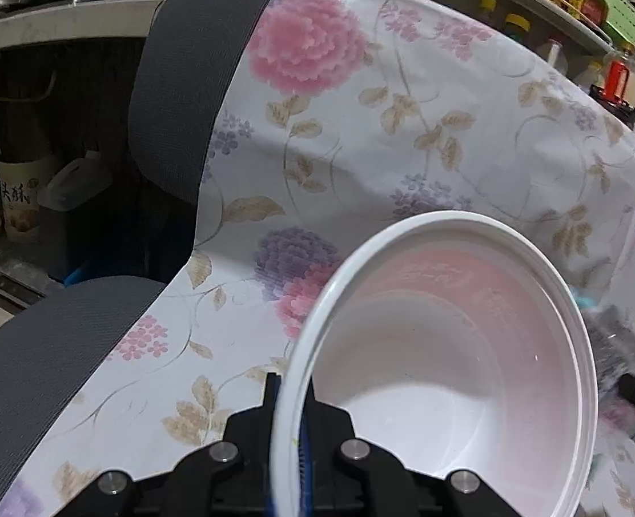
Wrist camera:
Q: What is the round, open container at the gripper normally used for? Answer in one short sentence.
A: It is normally used for holding food.
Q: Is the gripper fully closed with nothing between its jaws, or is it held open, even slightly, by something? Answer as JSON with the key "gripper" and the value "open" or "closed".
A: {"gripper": "open"}
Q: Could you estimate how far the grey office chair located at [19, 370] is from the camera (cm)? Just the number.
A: 18.0
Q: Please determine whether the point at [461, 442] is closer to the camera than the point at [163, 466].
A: Yes.
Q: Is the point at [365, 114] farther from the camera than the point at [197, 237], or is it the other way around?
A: point at [197, 237]
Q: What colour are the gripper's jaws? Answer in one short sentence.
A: The gripper's jaws are black.
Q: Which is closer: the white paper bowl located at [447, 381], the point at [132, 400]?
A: white paper bowl located at [447, 381]
